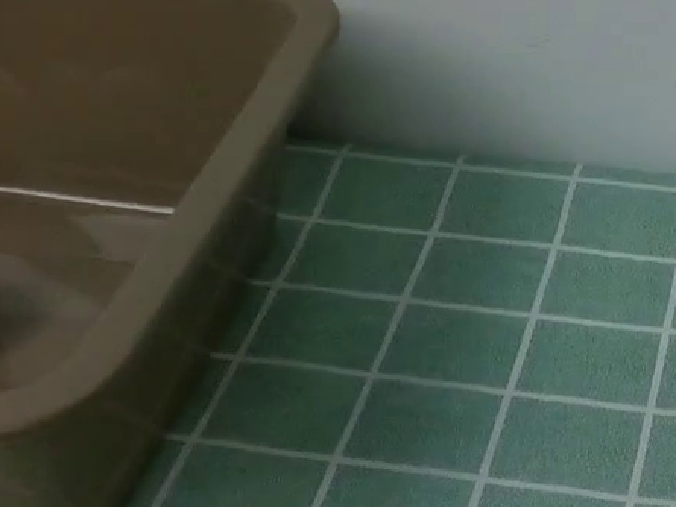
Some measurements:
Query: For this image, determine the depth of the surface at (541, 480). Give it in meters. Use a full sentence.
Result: The surface at (541, 480) appears at a camera distance of 0.43 meters.
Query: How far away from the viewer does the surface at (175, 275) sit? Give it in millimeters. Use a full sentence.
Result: The range from the camera to the surface at (175, 275) is 381 millimeters.
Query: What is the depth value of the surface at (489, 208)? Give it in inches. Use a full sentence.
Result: The surface at (489, 208) appears at a camera distance of 21 inches.
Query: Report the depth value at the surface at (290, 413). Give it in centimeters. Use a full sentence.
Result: The surface at (290, 413) is at a depth of 46 centimeters.
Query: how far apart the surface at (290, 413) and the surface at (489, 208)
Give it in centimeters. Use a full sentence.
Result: The actual distance between the surface at (290, 413) and the surface at (489, 208) is close to 13 centimeters.
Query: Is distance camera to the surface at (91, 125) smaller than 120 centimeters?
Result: Yes.
